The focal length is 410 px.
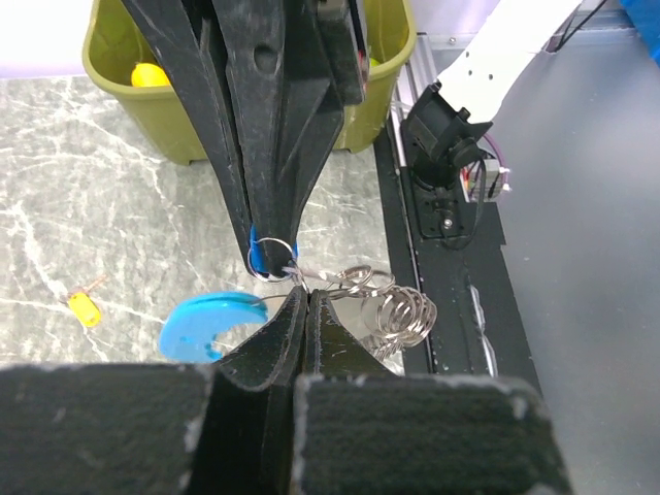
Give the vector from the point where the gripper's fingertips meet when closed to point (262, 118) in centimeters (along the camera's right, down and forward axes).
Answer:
(-1.5, -5.9, -2.4)

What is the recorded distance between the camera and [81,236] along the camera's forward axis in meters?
0.54

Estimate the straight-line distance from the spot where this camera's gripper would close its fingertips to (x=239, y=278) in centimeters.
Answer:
38.5

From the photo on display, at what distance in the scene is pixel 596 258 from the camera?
0.53 m

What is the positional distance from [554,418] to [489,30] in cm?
42.1

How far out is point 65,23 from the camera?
0.64 meters

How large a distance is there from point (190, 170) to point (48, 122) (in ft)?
0.83

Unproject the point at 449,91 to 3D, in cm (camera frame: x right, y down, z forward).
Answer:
(13.0, -17.1, 43.3)

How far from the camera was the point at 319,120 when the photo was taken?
0.17 metres

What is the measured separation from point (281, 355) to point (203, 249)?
1.559 ft

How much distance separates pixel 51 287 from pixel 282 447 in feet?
1.87

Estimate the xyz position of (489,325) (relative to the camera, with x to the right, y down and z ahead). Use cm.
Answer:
(19.7, 9.2, 49.2)

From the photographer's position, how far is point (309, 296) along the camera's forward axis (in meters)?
0.14

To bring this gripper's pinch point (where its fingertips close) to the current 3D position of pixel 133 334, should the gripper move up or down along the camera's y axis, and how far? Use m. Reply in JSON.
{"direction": "down", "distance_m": 0.085}

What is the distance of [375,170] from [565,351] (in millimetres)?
339

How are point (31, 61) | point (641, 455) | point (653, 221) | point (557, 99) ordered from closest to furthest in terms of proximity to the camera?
point (641, 455)
point (653, 221)
point (557, 99)
point (31, 61)

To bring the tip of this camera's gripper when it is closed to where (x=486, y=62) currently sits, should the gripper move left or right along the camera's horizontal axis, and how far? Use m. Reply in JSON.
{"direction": "right", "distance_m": 0.163}

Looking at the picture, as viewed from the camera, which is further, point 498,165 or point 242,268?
point 498,165

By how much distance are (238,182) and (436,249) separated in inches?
16.98

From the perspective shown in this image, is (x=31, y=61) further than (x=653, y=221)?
Yes

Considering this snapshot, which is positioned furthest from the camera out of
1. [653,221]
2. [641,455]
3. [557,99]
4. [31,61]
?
[31,61]

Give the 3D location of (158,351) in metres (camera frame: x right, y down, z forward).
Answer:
(-0.204, 0.121, 0.482)

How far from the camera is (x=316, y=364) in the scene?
3.19 inches

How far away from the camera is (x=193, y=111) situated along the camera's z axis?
0.427ft

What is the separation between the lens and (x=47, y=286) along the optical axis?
0.51 m

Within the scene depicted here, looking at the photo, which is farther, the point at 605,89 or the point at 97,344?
the point at 605,89

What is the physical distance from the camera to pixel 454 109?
0.44 meters
